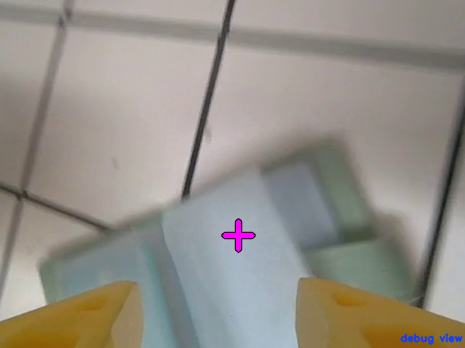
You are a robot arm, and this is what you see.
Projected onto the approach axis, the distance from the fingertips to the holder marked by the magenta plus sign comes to 3.2 inches.
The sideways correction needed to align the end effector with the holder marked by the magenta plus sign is 0.4 inches to the right.
